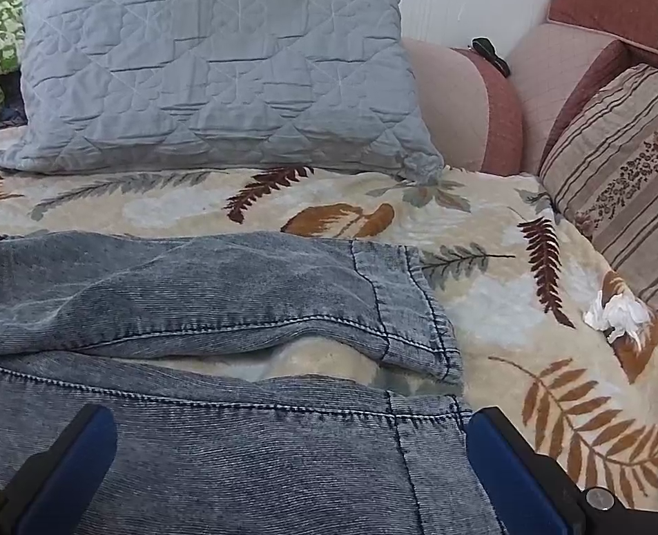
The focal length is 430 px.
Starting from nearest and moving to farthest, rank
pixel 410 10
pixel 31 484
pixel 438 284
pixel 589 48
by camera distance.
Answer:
pixel 31 484
pixel 438 284
pixel 589 48
pixel 410 10

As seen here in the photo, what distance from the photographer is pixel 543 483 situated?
0.238ft

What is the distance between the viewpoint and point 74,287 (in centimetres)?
29.1

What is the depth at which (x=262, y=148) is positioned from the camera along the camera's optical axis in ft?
1.750

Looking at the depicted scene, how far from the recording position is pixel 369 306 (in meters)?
0.301

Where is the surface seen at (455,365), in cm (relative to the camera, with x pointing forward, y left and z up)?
(28.1, -8.9, -6.7)

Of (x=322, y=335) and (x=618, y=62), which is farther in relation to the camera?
(x=618, y=62)

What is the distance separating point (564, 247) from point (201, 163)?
1.620ft

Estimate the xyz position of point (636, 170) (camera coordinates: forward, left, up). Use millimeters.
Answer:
(477, -444, 140)

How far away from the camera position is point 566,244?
51.4cm

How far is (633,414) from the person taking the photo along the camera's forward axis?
0.270 m

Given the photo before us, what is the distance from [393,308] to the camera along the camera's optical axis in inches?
12.16

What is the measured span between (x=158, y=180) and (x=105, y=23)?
281 millimetres

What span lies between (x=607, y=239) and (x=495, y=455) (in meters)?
0.528

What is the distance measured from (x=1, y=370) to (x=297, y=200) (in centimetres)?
35.9

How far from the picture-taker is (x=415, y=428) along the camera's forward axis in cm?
23.0

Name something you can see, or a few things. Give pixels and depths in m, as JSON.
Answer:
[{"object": "crumpled white tissue", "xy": [618, 312], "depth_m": 0.345}]

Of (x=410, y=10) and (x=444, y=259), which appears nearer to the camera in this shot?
(x=444, y=259)
